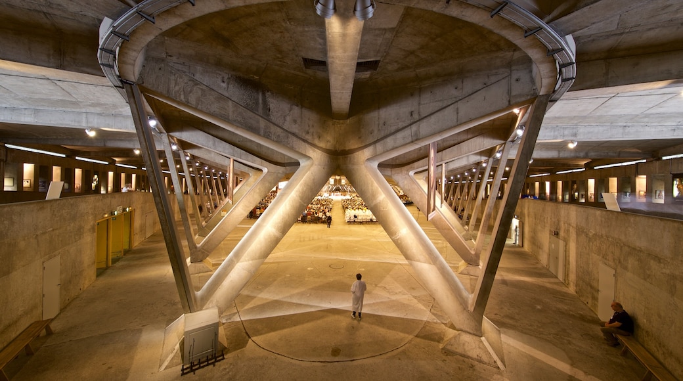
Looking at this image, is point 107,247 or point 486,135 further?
point 107,247

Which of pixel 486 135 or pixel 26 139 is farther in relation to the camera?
pixel 26 139

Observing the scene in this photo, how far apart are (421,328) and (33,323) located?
912 cm

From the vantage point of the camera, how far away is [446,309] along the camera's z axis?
6.70 meters

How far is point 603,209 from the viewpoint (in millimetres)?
9109

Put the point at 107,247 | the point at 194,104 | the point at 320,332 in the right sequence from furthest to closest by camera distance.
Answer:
the point at 107,247 → the point at 320,332 → the point at 194,104

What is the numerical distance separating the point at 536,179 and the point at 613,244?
28.3m

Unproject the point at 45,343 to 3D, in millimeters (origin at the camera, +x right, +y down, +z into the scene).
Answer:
(-6762, 3505, 6594)

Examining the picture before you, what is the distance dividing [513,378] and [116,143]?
1810 cm

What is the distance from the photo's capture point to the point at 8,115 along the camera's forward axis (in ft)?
30.3

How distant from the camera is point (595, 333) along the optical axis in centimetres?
744

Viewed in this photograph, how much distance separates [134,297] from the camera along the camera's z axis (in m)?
9.47

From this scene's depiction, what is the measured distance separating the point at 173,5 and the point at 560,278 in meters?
14.9

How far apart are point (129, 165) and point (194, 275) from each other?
2149cm

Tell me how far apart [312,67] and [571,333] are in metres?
9.15

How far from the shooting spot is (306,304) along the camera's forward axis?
880cm

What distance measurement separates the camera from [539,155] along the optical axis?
52.3 feet

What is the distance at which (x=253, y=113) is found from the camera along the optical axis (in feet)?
21.4

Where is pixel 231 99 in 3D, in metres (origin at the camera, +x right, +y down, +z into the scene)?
(-2.35, -1.94, 6.15)

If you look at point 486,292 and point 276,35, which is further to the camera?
point 486,292

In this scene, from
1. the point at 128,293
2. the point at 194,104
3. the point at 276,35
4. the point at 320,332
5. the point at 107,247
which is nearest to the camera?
the point at 276,35

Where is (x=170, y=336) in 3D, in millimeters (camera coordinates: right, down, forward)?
(-3811, 3255, 6426)

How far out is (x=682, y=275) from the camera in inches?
216
